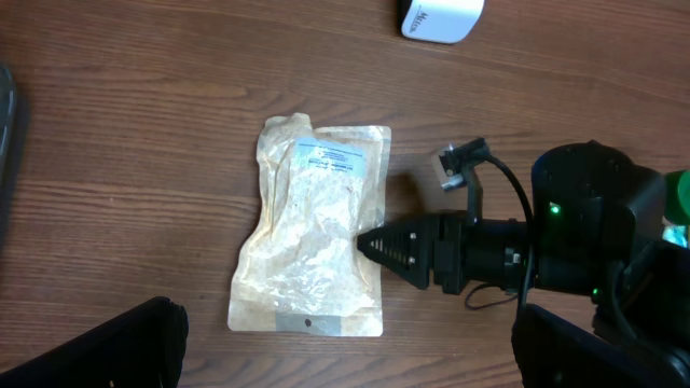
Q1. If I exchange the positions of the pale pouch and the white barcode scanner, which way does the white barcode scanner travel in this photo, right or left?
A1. Left

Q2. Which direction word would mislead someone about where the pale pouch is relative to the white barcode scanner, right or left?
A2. Right

